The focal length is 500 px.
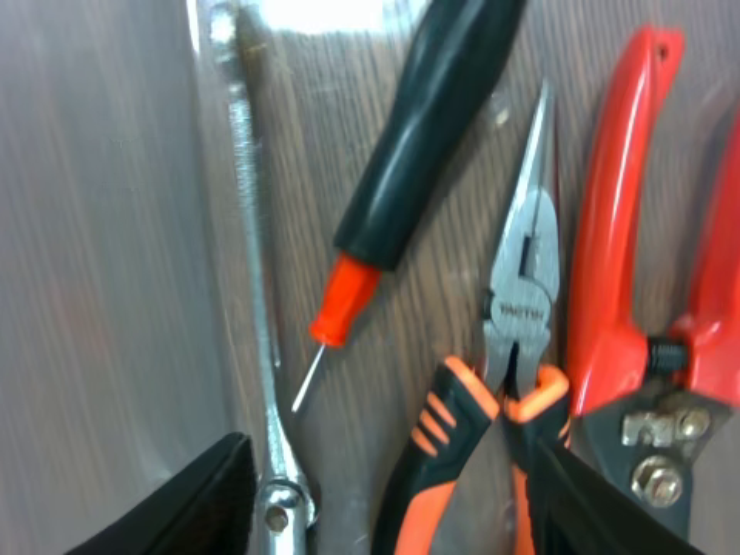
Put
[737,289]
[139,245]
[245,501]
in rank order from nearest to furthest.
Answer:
1. [245,501]
2. [737,289]
3. [139,245]

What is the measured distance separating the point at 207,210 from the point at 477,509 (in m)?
0.12

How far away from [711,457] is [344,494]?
0.11 m

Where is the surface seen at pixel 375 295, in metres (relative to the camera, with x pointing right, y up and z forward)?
(0.002, -0.005, 0.140)

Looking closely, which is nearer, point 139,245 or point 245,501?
point 245,501

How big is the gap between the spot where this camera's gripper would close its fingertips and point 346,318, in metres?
0.04

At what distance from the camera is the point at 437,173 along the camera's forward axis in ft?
0.40

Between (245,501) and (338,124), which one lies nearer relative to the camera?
(245,501)

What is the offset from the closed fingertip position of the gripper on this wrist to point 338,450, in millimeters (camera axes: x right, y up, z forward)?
(-13, -16, 51)

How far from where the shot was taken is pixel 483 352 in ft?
0.42

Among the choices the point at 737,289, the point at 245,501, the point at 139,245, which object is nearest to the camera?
the point at 245,501

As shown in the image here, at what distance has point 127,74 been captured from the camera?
13.6 centimetres

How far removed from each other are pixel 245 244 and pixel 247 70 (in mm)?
47

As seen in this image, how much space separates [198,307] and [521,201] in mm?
92

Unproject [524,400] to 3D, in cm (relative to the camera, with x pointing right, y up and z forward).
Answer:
(3.9, -3.1, 12.4)

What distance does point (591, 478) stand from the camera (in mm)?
73

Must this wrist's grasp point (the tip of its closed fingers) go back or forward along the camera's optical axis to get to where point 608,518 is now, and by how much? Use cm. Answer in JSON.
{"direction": "back", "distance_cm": 3.3}

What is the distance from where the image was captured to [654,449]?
5.22 inches

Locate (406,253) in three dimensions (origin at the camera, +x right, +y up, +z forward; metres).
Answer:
(0.010, 0.007, 0.139)

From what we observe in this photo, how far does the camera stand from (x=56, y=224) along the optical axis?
0.461 ft

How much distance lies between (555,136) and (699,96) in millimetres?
42

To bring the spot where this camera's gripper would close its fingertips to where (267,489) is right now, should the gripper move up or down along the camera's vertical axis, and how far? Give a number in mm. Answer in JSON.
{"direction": "down", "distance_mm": 22}

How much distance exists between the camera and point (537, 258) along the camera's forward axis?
4.86 inches

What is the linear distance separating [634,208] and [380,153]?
64 mm

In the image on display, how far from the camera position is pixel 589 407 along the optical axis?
0.13m

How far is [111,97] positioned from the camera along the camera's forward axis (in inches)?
5.38
